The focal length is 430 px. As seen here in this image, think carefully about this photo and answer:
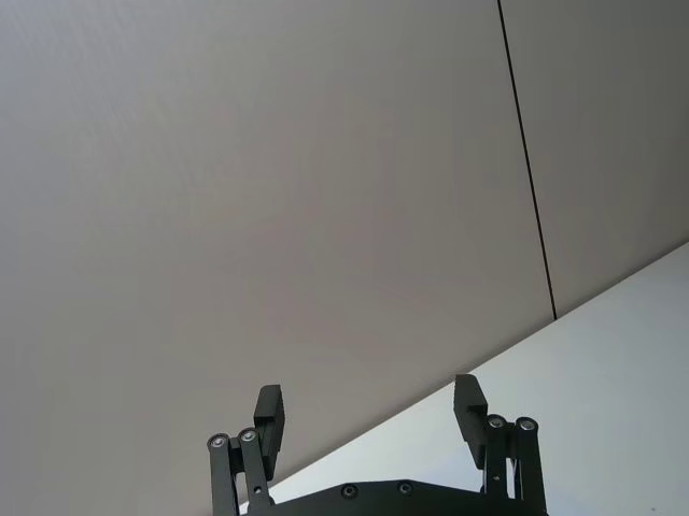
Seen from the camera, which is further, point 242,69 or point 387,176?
point 387,176

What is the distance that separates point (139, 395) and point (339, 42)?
0.346 m

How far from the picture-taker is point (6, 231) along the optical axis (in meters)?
0.292

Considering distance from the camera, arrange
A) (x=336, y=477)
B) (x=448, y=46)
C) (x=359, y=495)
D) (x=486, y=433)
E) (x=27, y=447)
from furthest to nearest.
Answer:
(x=448, y=46) > (x=336, y=477) > (x=27, y=447) > (x=486, y=433) > (x=359, y=495)

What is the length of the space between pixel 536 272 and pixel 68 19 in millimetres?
519

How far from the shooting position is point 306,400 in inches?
16.15

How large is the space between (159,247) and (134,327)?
2.63 inches

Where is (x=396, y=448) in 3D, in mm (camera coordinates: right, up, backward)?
(47, -182, -390)

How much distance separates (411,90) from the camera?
411mm

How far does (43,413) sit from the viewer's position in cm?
31.7

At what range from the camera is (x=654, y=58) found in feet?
1.769

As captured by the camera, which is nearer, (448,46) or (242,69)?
(242,69)

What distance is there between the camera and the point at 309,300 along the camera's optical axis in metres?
0.398

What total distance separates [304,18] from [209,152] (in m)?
0.140

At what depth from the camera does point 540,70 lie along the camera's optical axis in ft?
1.548

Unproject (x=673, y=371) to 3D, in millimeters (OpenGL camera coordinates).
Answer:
(305, -112, -391)

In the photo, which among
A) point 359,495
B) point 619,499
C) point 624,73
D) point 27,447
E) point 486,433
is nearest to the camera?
point 359,495

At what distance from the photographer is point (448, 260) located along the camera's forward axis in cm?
46.0

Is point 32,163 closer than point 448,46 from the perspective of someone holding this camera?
Yes

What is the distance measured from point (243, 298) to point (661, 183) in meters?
0.590

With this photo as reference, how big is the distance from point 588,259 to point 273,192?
428 mm

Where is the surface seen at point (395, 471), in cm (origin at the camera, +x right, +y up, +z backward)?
(4.3, -19.1, -36.6)

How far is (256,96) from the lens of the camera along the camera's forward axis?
351 millimetres
